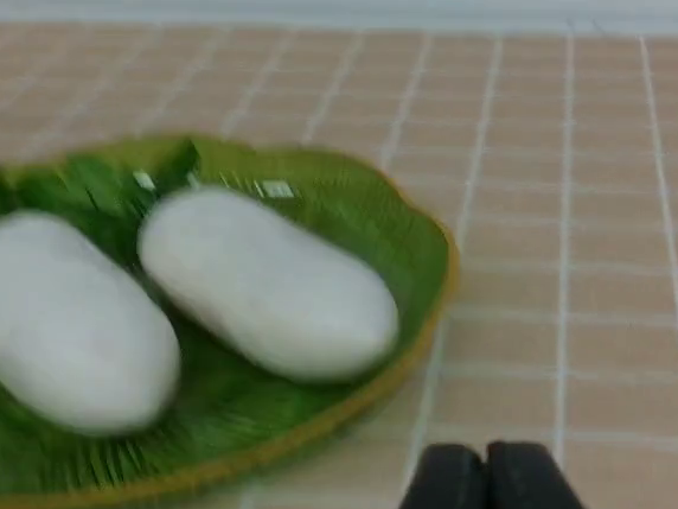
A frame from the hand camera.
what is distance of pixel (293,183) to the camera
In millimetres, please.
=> 398 millimetres
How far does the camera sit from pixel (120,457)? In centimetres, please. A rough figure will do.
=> 31 centimetres
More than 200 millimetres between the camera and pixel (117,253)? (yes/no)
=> yes
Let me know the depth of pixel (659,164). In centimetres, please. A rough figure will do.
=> 41 centimetres
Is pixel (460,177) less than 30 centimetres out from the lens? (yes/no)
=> no
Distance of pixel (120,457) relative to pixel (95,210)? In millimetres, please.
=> 118 millimetres
